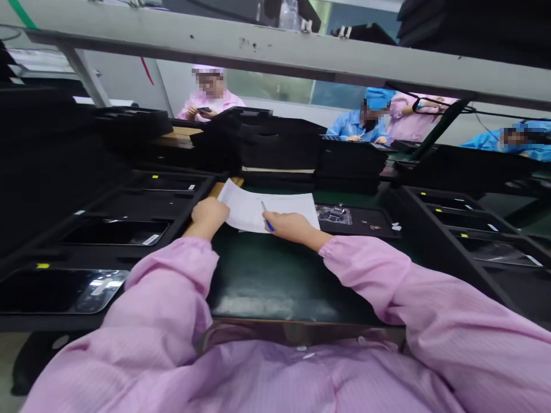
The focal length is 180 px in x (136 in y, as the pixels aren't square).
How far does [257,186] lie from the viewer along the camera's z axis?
25.70 inches

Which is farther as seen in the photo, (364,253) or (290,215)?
(290,215)

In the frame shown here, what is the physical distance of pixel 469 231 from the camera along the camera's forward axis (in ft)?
1.294

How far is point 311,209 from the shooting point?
516mm

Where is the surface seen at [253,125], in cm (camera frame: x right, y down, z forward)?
(-4.9, -24.5, 42.4)

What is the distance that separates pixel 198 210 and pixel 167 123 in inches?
36.11

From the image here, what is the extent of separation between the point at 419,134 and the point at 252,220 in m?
1.767

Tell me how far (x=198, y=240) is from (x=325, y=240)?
0.745ft

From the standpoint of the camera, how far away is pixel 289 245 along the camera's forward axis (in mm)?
432

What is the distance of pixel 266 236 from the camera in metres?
0.450

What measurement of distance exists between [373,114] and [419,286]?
4.927 ft

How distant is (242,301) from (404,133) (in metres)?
1.938

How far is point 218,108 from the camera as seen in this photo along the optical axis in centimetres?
127.3

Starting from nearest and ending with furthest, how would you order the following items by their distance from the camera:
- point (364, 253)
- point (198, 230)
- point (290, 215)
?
point (364, 253) < point (198, 230) < point (290, 215)

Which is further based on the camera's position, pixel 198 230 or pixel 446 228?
pixel 446 228

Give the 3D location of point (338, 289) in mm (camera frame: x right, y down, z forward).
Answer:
(120, 206, 335)

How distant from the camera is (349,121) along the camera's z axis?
140.8 centimetres

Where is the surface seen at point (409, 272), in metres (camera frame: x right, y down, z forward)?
(0.187, 0.121, 0.240)

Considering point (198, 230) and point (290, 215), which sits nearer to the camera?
point (198, 230)

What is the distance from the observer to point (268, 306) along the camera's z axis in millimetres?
313

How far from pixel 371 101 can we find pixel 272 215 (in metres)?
1.380

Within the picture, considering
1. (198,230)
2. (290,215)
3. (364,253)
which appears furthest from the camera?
(290,215)

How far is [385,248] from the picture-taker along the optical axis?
0.283m
